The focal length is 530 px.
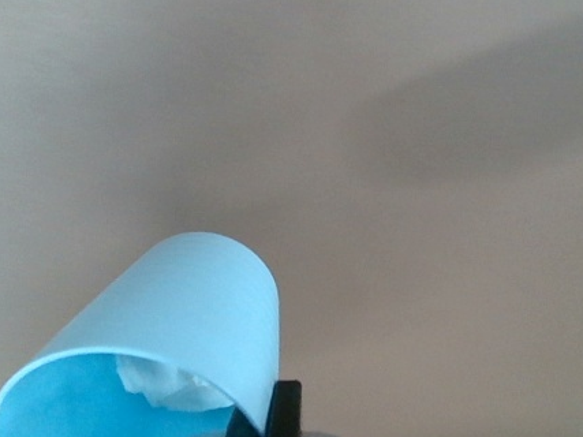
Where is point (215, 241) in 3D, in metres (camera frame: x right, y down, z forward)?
(-0.028, 0.008, 0.198)

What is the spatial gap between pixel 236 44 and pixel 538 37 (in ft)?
0.528

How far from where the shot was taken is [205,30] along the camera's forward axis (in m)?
0.290

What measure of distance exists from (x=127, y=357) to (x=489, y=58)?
9.10 inches

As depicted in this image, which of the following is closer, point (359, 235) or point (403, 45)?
point (403, 45)

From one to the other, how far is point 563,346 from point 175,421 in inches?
11.65

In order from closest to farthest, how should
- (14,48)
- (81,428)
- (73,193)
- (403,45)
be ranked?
(81,428) → (403,45) → (14,48) → (73,193)

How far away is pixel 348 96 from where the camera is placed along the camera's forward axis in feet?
0.982

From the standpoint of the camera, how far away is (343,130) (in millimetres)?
311

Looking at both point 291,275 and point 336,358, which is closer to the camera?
point 291,275

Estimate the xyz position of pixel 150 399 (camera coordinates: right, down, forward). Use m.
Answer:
(-0.054, 0.069, 0.203)

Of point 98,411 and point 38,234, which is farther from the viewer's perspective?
point 38,234

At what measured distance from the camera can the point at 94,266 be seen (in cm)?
38.4

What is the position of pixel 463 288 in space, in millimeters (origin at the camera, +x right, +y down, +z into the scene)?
(118, 48, 359)

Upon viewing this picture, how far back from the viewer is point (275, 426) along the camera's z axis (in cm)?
13.2

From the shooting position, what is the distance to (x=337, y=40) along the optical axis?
0.932 feet

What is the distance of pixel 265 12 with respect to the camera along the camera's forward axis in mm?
281

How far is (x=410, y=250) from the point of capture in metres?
0.348

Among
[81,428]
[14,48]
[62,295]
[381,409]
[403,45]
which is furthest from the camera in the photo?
[381,409]

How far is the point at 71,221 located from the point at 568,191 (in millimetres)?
324

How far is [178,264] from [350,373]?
27.2cm

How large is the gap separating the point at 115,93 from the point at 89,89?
16 millimetres

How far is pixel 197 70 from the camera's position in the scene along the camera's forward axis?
0.302m
